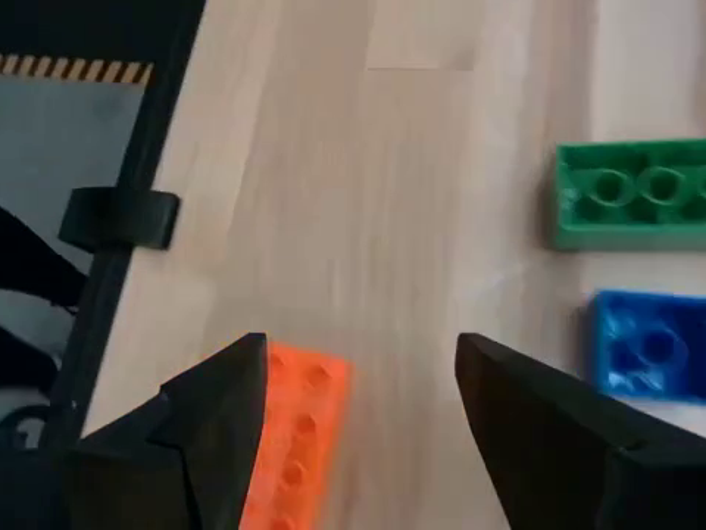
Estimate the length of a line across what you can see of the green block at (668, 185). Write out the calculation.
Actual size ~ 3.7 cm
Edges: (666, 140), (671, 249)
Size in pixels = sqrt((671 - 666)**2 + (249 - 140)**2) = 109 px
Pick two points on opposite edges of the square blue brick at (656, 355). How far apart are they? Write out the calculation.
Actual size ~ 3.2 cm
Edges: (654, 398), (661, 295)
Size in pixels = sqrt((661 - 654)**2 + (398 - 295)**2) = 103 px
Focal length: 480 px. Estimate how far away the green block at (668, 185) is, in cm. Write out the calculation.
Distance from the camera = focal length * actual size / size in pixels = 480 * 3.7 / 109 = 16.3 cm
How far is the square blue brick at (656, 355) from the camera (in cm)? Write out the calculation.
Distance from the camera = focal length * actual size / size in pixels = 480 * 3.2 / 103 = 14.9 cm
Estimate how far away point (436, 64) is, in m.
0.211
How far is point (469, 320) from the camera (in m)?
0.177
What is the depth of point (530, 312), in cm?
17.3
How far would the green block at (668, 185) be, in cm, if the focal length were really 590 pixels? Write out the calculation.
Distance from the camera = focal length * actual size / size in pixels = 590 * 3.7 / 109 = 20.0 cm
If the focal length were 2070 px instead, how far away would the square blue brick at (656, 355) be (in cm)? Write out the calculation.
Distance from the camera = focal length * actual size / size in pixels = 2070 * 3.2 / 103 = 64.3 cm
